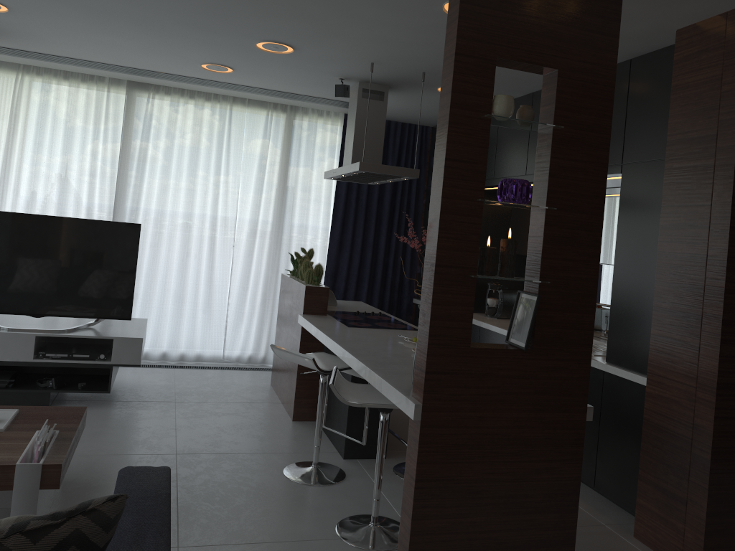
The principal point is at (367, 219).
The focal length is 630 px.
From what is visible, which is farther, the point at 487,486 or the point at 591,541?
the point at 591,541

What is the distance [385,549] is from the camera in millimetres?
2771

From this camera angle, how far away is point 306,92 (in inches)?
218

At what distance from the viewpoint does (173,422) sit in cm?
421

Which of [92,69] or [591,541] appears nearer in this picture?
[591,541]

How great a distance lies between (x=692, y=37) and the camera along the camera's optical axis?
3.11 metres

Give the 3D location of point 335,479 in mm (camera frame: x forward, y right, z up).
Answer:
(3491, -176, -1436)

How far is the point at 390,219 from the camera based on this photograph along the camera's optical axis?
657 cm

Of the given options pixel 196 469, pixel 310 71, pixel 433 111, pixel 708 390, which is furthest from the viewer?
pixel 433 111

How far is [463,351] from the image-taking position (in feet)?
7.91

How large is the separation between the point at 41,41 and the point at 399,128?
3.32 meters

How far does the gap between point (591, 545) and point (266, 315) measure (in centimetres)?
381

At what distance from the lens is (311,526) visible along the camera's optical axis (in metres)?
2.94

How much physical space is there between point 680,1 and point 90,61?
431 cm

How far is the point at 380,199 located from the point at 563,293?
4.07 meters

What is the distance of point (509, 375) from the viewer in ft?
8.11

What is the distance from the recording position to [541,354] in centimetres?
251

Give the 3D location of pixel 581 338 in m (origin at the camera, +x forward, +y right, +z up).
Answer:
(2.57, 0.86, -0.49)

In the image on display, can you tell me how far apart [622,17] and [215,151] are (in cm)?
401

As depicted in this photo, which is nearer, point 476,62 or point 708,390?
point 476,62

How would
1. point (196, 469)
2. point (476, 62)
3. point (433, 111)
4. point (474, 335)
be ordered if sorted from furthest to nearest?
point (433, 111)
point (474, 335)
point (196, 469)
point (476, 62)

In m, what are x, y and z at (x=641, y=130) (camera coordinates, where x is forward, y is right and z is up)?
(3.59, 1.55, 0.50)

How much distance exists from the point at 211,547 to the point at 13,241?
108 inches
